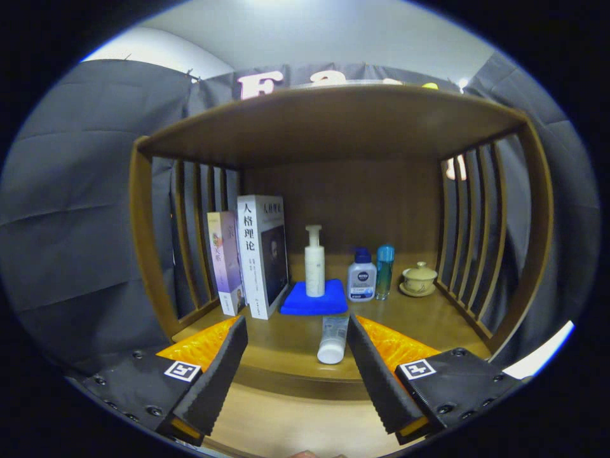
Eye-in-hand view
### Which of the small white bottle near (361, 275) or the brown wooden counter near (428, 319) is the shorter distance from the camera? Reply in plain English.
The brown wooden counter is nearer.

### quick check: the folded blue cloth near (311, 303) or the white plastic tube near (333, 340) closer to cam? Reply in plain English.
That would be the white plastic tube.

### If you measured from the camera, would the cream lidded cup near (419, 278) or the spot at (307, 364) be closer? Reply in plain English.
The spot at (307, 364), by the look of it.

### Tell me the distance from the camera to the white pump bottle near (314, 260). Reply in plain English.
Approximately 42.9 cm.

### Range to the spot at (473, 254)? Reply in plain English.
That's 29.4 cm.

